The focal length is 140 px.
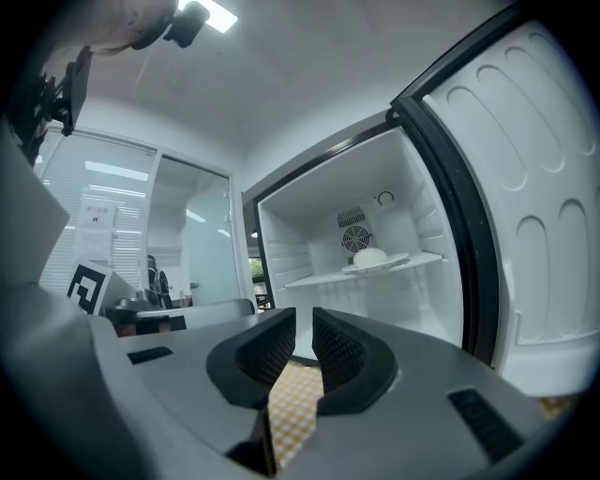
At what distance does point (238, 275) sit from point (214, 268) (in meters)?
0.274

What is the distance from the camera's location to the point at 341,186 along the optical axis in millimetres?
353

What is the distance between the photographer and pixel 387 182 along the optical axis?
35.0 centimetres

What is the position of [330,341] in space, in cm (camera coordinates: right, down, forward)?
(1.9, 6.5, 7.8)

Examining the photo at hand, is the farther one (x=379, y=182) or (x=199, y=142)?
(x=199, y=142)

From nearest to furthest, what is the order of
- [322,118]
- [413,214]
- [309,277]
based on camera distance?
[413,214]
[309,277]
[322,118]

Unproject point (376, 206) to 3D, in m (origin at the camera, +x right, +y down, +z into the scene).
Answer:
(0.230, -0.101, 0.393)

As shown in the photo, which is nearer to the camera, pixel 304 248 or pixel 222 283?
pixel 304 248

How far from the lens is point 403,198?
337 millimetres

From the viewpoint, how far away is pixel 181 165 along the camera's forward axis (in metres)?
1.214

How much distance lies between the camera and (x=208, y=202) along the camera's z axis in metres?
1.457

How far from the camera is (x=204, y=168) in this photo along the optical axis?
1426 mm

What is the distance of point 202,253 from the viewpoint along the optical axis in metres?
1.278

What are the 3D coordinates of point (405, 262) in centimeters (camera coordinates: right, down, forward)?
(19.9, 4.3, 23.2)

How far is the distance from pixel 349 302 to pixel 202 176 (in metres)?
1.935

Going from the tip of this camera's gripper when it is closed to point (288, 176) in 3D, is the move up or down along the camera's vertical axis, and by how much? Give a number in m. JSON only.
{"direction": "up", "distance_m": 0.204}

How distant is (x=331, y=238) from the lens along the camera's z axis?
475 mm

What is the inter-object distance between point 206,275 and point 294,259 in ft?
4.166

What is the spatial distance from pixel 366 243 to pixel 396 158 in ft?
0.797

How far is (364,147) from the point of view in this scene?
0.752ft

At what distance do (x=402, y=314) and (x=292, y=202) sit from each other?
448mm

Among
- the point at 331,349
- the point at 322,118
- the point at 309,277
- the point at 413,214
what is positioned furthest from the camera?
the point at 322,118

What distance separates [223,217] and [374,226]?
1.665 metres

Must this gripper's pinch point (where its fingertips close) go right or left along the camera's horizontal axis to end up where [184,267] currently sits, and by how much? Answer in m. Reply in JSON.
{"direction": "left", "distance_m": 1.073}

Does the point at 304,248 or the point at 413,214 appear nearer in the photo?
the point at 413,214

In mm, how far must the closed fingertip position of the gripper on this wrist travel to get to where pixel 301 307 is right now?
324

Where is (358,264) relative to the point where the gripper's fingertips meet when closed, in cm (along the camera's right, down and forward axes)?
(13.8, 0.3, 19.7)
